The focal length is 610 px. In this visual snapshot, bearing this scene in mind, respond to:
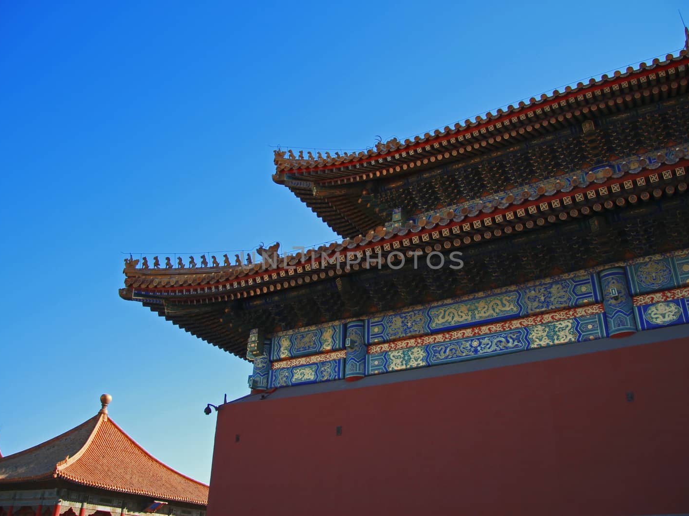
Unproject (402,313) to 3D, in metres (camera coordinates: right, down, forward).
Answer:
(0.80, 0.76, 8.41)

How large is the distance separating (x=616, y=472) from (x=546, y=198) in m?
2.90

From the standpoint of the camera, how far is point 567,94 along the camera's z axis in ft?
28.9

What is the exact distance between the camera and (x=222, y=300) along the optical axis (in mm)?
8970

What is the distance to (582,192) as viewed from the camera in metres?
6.45

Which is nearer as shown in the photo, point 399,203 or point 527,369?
point 527,369

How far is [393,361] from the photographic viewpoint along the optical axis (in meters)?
8.22

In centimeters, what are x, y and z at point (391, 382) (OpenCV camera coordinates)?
(61, 161, 785)

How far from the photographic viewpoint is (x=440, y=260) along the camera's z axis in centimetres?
774

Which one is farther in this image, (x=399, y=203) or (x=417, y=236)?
(x=399, y=203)

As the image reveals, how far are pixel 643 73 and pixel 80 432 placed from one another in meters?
21.8

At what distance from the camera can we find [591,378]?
6.57 m

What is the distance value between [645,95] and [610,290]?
326 cm

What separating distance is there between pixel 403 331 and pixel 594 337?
8.06 ft

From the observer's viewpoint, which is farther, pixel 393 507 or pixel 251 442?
pixel 251 442

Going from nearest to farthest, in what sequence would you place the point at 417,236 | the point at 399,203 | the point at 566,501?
1. the point at 566,501
2. the point at 417,236
3. the point at 399,203

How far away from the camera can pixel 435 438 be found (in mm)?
7170

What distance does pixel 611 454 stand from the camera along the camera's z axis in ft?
20.1

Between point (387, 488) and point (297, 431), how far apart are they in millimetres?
1536

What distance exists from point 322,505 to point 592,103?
6.68 m

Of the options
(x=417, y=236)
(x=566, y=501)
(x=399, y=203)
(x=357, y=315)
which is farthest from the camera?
(x=399, y=203)

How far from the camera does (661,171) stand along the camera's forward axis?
6081 millimetres

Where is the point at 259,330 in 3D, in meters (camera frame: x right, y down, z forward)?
(-1.31, 1.11, 9.35)
